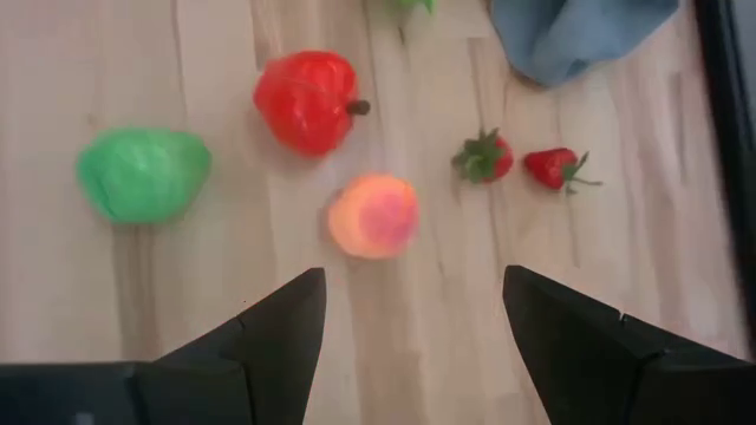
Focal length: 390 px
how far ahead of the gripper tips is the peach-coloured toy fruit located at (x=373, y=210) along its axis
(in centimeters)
10.9 cm
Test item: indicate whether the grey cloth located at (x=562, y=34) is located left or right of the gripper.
right
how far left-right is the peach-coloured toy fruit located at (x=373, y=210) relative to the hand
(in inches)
left: 0.5 in
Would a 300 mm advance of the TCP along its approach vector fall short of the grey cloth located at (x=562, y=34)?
no
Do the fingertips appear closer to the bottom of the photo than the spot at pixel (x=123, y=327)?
no
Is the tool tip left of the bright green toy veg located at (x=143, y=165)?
no
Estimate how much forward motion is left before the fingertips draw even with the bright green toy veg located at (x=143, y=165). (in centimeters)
8.7 cm
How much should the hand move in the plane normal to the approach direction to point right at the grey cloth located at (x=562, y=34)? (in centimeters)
right: 12.2 cm, up: 8.1 cm
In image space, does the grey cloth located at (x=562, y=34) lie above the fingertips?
yes
